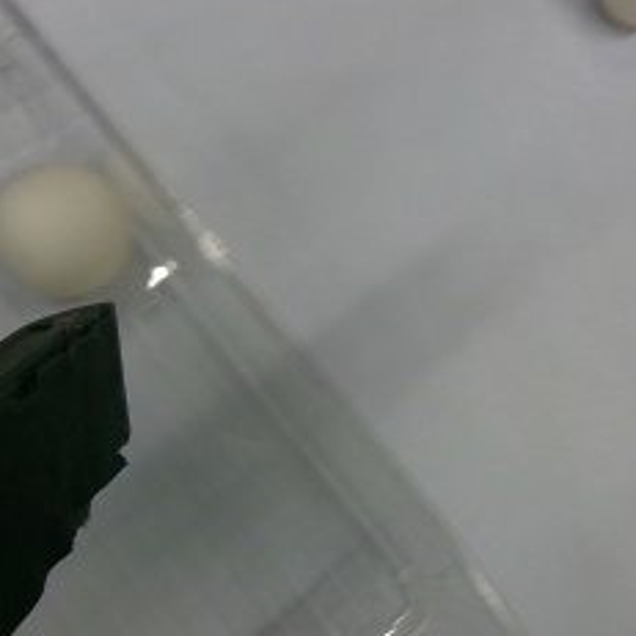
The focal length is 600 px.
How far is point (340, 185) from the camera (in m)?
0.226
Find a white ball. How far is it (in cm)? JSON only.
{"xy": [56, 221], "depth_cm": 19.2}
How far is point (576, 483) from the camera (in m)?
0.212
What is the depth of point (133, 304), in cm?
20.2
